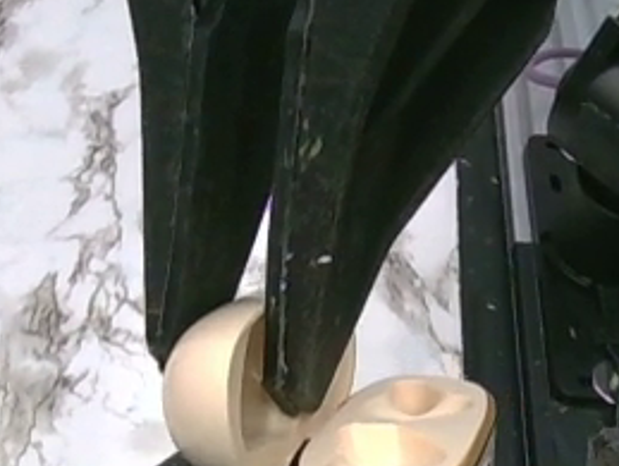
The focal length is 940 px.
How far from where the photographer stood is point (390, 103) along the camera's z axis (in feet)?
0.395

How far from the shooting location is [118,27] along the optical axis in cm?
63.2

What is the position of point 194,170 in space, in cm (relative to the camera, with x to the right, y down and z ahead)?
(-1.4, -0.7, 12.1)

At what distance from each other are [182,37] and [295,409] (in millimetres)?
49

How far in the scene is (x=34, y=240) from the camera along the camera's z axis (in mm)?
502

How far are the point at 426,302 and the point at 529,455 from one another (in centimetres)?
10.1

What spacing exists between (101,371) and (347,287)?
34.5 cm

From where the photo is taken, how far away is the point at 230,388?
0.114m

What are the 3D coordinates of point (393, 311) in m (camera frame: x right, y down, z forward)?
(0.044, 0.041, 0.490)

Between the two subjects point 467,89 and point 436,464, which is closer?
point 436,464

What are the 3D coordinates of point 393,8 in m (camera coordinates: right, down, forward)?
(0.010, -0.025, 0.106)

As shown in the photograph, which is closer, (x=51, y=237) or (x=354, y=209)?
(x=354, y=209)

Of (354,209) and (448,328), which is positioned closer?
(354,209)

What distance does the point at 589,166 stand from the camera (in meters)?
0.440

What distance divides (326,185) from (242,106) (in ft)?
0.073

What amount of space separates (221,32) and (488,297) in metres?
0.405

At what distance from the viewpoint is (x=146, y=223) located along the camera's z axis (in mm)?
125

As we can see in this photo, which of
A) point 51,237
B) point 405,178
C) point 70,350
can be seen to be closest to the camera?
point 405,178

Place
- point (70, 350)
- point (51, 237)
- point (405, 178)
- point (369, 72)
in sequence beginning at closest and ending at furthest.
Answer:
1. point (369, 72)
2. point (405, 178)
3. point (70, 350)
4. point (51, 237)

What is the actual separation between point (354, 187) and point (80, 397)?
350mm

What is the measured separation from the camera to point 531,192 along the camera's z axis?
55.1cm

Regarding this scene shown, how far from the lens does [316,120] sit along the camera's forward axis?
0.112m

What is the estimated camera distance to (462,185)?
0.565 metres
